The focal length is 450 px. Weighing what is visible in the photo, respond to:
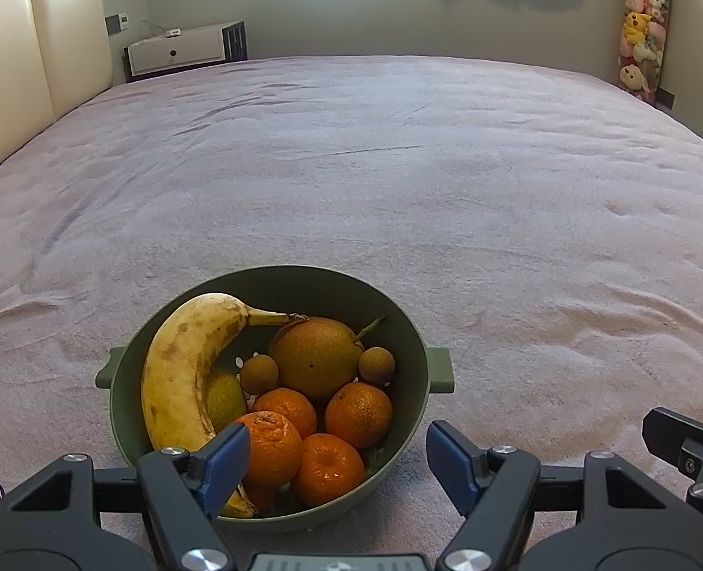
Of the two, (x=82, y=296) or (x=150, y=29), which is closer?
(x=82, y=296)

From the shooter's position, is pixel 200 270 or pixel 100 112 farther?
pixel 100 112

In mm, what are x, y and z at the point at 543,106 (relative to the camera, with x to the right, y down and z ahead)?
(463, -441, 957)

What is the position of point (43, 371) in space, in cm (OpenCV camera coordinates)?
(-28.8, 7.5, 34.4)

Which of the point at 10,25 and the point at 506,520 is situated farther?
the point at 10,25

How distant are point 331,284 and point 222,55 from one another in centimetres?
180.7

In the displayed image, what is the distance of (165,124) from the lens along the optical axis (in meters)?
0.91

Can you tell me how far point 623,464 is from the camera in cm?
8.2

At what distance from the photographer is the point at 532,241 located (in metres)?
0.49

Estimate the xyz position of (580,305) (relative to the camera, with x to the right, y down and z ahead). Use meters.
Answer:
(0.223, 0.016, 0.398)

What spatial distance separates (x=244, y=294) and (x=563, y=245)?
0.36 metres

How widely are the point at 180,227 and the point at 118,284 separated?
120 millimetres

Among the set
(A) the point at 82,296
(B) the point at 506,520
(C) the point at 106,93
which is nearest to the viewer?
(B) the point at 506,520

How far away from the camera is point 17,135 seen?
3.095 ft

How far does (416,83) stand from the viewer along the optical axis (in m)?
1.08

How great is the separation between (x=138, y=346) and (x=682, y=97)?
2639 mm

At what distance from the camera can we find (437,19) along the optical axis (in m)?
1.97

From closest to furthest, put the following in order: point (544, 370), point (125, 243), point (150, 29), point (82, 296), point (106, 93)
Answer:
point (544, 370), point (82, 296), point (125, 243), point (106, 93), point (150, 29)

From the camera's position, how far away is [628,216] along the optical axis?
543 mm

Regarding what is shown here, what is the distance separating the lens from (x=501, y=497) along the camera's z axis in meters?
0.08

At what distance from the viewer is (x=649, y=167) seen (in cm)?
70.5

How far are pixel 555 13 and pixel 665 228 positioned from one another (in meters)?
2.06

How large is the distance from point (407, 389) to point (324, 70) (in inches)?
48.71
